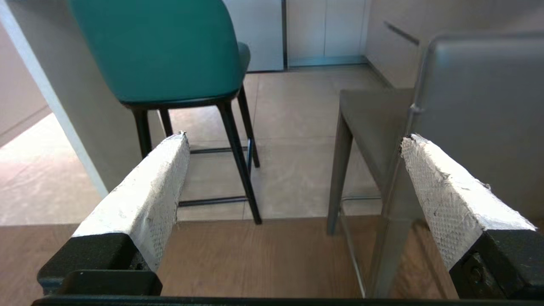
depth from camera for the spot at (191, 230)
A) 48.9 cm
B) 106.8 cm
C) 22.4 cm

B

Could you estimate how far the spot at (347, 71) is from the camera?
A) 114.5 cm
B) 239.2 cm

B

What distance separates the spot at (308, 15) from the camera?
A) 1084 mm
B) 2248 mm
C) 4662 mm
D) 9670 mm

B

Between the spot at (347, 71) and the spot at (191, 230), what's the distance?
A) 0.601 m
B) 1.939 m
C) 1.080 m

B

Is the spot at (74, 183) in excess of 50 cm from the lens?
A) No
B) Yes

B

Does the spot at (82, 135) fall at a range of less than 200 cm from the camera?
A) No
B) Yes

B

